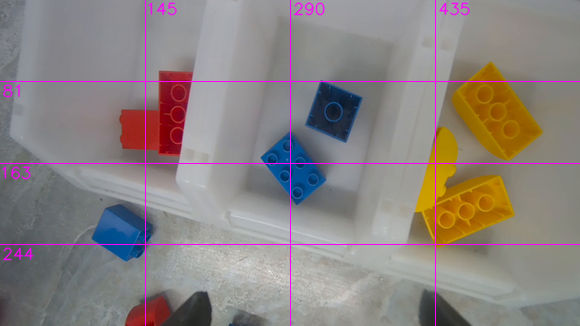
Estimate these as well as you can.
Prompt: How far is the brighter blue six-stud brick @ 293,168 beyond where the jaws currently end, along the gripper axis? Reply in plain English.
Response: Close to 11.9 centimeters.

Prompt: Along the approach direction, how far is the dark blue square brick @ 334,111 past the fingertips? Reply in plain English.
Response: Around 11.7 centimeters to go.

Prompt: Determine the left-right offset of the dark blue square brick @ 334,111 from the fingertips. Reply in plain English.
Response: My estimate is 0.8 centimeters right.

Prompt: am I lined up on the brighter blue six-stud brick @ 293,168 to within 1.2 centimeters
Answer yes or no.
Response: no

